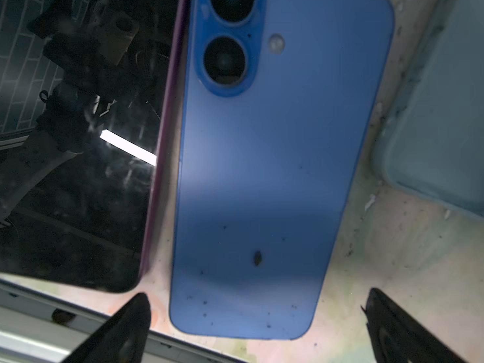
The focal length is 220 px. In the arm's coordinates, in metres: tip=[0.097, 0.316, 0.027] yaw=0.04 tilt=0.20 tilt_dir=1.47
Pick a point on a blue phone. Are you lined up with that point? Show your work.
Blue phone: pixel (289, 33)
Going straight down, the gripper lands at: (251, 293)
Offset right in the picture ≈ 0.013 m
Offset up in the picture ≈ 0.097 m
Picture right, in the arm's axes = (cos(yaw), sin(yaw)) = (cos(0.04), sin(0.04)) = (0.999, 0.040)
Picture up, in the arm's axes = (-sin(yaw), cos(yaw)) = (-0.040, 0.999)
Move = offset right × picture right + offset up × picture up = 0.013 × (0.999, 0.040) + 0.097 × (-0.040, 0.999) = (0.009, 0.097) m
Goal = tip + move = (0.097, 0.316) + (0.009, 0.097) = (0.106, 0.413) m
Distance to move = √(0.009² + 0.097²) = 0.097 m
Lined up (within 0.02 m)? 0.097 ≥ 0.02, so no
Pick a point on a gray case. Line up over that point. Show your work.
Gray case: pixel (469, 142)
Going straight down, the gripper lands at: (251, 293)
Offset right in the picture ≈ 0.098 m
Offset up in the picture ≈ 0.060 m
Picture right, in the arm's axes = (cos(yaw), sin(yaw)) = (cos(0.04), sin(0.04)) = (0.999, 0.040)
Picture up, in the arm's axes = (-sin(yaw), cos(yaw)) = (-0.040, 0.999)
Move = offset right × picture right + offset up × picture up = 0.098 × (0.999, 0.040) + 0.060 × (-0.040, 0.999) = (0.096, 0.064) m
Goal = tip + move = (0.097, 0.316) + (0.096, 0.064) = (0.193, 0.380) m
Distance to move = √(0.096² + 0.064²) = 0.115 m
Already lined up (within 0.02 m)? 0.115 ≥ 0.02, so no
